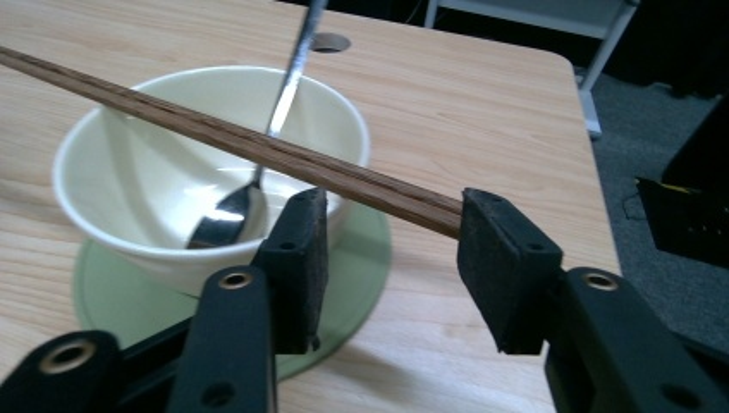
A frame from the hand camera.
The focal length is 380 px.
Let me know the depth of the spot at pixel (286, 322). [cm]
8 centimeters

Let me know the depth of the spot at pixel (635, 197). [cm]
125 centimeters

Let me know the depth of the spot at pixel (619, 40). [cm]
175 centimeters

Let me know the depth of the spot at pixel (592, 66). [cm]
157 centimeters

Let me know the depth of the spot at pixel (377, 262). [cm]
20 centimeters

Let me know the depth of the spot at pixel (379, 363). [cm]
16 centimeters

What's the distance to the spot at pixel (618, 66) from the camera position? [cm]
182 centimeters

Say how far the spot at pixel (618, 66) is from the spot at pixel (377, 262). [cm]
217 centimeters

